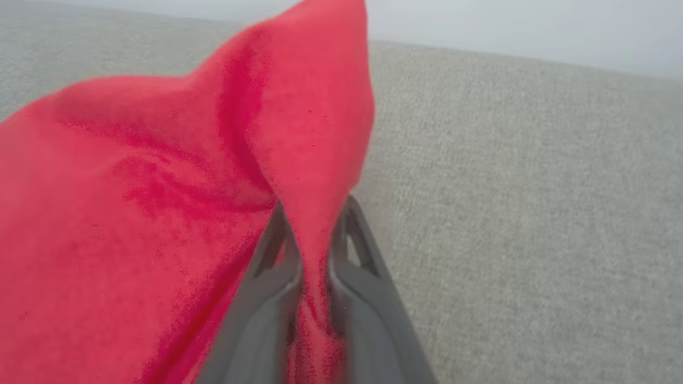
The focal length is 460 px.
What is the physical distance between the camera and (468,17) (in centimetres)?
41.7

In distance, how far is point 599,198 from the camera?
0.625 ft

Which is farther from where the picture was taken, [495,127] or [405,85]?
[405,85]

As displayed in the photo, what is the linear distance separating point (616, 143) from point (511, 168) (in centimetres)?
5.8

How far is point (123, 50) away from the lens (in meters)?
0.29

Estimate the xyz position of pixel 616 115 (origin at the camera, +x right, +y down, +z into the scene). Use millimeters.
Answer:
(142, -40, 236)

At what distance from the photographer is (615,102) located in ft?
0.81

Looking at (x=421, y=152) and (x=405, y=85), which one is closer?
(x=421, y=152)

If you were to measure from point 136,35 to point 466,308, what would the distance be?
0.924ft

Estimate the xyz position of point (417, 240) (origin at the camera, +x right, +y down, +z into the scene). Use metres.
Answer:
(0.029, 0.018, 0.176)

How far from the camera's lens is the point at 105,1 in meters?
0.52

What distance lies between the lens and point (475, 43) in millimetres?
430

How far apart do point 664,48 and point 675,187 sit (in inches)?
10.21

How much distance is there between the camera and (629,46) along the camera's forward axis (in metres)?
0.39

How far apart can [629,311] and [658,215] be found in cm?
5.3

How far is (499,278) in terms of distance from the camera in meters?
0.16

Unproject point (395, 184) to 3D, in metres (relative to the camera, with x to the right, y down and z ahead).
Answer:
(0.024, -0.003, 0.197)

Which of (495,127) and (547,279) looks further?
(495,127)

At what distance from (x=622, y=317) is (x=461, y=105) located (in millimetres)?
129

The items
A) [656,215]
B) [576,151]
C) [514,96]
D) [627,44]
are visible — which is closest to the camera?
[656,215]

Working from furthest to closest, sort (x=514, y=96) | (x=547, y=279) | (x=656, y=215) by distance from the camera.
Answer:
1. (x=514, y=96)
2. (x=656, y=215)
3. (x=547, y=279)

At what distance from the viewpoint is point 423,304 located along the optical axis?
0.513ft
